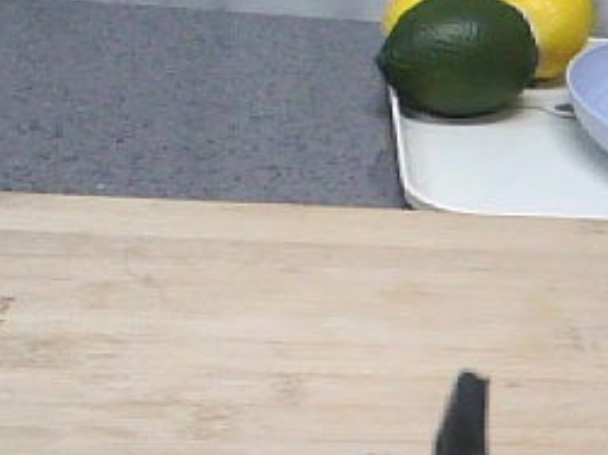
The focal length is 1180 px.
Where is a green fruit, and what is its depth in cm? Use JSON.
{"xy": [456, 59], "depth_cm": 62.2}
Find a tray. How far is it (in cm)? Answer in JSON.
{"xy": [526, 160], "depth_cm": 62.1}
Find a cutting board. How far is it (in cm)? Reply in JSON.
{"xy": [124, 410], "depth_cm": 37.7}
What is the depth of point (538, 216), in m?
0.528
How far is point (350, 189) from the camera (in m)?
0.575
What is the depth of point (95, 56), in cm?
70.3
